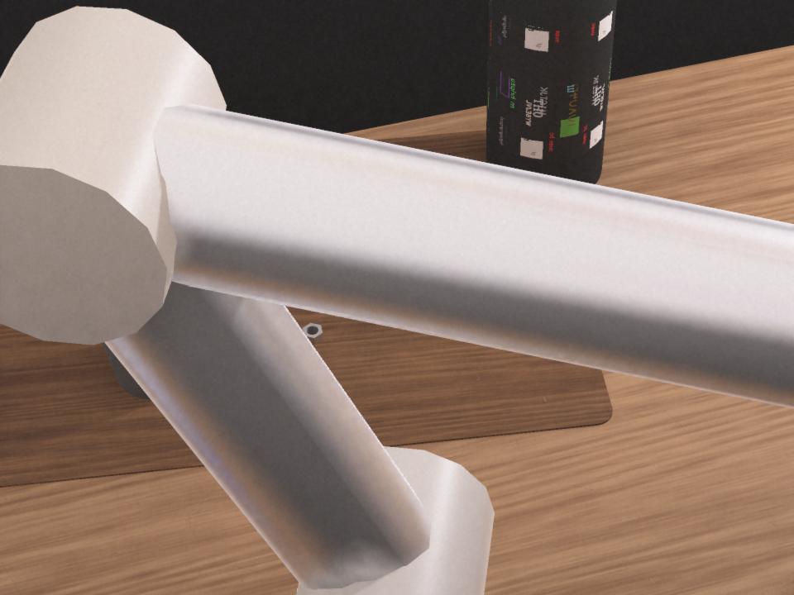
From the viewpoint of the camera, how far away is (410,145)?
1.236 meters

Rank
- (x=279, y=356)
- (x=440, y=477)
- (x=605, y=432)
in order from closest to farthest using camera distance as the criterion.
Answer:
1. (x=279, y=356)
2. (x=440, y=477)
3. (x=605, y=432)

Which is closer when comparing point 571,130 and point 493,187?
point 493,187

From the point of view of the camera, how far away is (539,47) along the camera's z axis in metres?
1.088

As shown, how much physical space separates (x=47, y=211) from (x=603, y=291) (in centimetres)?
19.5

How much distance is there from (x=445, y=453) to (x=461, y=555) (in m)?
0.285

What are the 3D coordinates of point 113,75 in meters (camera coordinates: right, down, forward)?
(-0.102, -0.080, 0.578)

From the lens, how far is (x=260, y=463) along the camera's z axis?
65.6cm

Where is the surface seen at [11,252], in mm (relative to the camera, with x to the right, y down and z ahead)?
(-137, -16, 569)

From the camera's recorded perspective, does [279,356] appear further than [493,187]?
Yes

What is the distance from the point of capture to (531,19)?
1075 mm

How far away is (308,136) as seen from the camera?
1.911 feet

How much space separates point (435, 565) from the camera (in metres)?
0.719

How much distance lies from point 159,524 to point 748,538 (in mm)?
357

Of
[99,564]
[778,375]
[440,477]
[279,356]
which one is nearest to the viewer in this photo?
[778,375]

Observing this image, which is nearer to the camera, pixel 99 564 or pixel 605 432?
pixel 99 564

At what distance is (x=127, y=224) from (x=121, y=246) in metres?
0.012

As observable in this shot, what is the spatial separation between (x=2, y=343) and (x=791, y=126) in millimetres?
617

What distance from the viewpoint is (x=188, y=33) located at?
1472 mm

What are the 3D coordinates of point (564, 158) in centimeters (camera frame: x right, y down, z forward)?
(12.1, -10.0, 115.6)

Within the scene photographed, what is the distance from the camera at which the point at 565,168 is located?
1.163m

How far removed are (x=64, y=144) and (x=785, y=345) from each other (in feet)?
0.854

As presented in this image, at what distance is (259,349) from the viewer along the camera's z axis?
63.2cm
